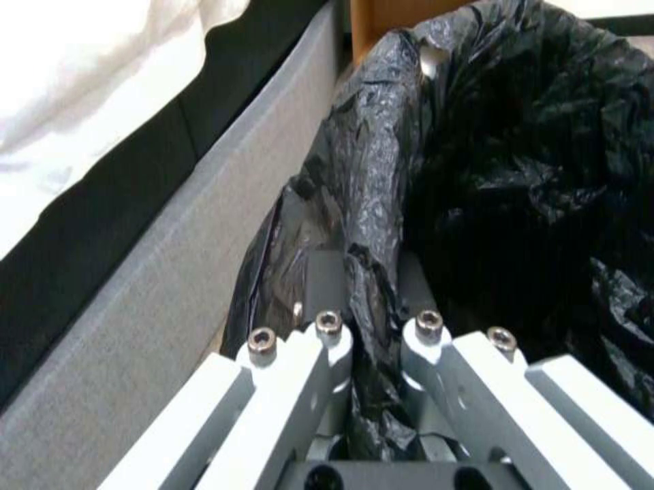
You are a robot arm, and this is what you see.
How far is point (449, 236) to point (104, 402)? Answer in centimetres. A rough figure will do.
Around 38 centimetres
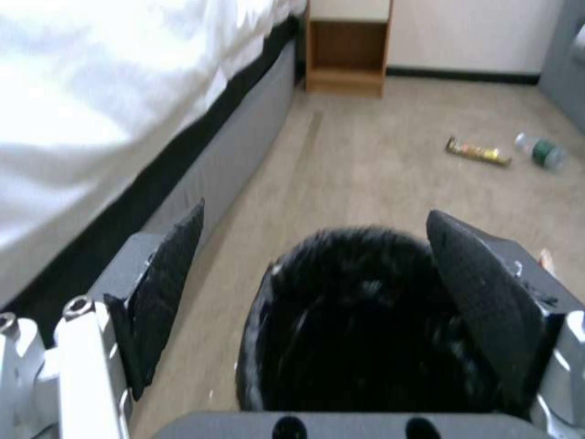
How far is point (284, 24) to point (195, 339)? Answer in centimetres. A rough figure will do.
Around 112 centimetres
